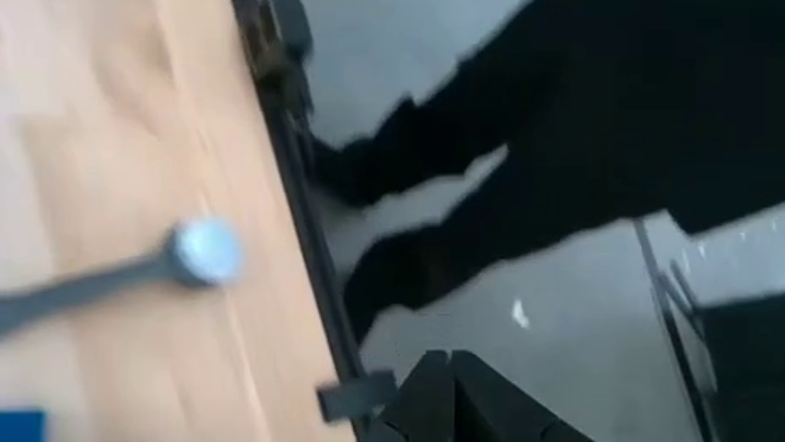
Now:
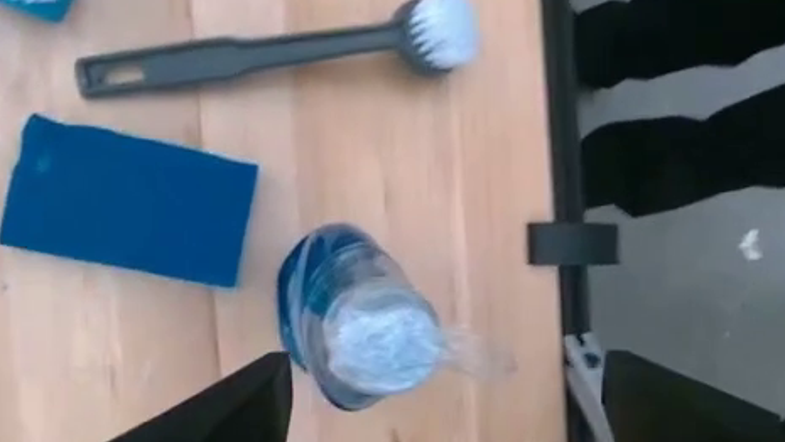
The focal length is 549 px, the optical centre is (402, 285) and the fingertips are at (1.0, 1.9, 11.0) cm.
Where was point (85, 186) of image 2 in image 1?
out of view
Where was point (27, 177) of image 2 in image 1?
out of view
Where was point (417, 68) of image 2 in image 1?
[191, 284]
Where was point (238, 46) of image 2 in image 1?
[7, 303]
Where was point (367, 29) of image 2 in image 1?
[139, 265]
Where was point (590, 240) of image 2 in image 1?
[373, 391]
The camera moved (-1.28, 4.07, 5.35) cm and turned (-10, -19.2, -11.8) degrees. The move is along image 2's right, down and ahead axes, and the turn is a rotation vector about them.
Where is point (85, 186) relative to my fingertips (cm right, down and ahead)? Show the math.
Match in image 1: out of view, so can't triangulate
Estimated depth ≈ 25.2 cm
Right of the camera ≈ -14.7 cm
Down from the camera ≈ -4.6 cm
Offset = (right, down, depth) - fingertips = (-14.7, -4.6, 25.2) - (1.0, 1.9, 11.0) = (-15.7, -6.5, 14.2) cm
Between the fingers? no
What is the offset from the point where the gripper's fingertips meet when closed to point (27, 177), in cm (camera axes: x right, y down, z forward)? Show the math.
Match in image 1: out of view, so can't triangulate
Estimated depth ≈ 24.5 cm
Right of the camera ≈ -17.0 cm
Down from the camera ≈ -4.9 cm
Offset = (right, down, depth) - fingertips = (-17.0, -4.9, 24.5) - (1.0, 1.9, 11.0) = (-18.0, -6.8, 13.5) cm
Between the fingers? no
